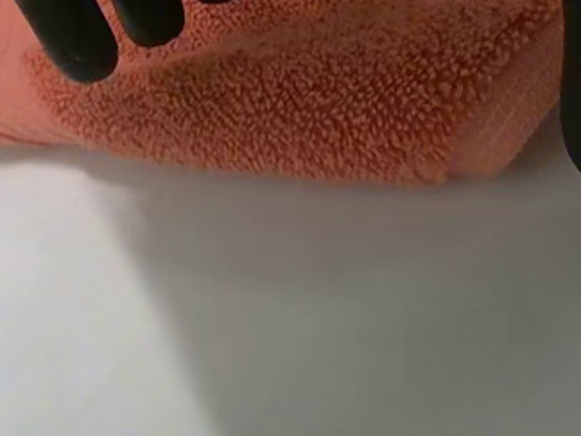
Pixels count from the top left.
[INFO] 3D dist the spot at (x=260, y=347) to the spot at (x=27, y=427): 8.3 cm
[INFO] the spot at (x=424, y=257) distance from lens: 21.7 cm
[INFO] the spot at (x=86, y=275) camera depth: 26.8 cm
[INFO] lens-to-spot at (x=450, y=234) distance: 21.8 cm
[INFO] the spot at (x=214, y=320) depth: 23.4 cm
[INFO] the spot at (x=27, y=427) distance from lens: 23.8 cm
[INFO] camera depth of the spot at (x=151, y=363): 23.4 cm
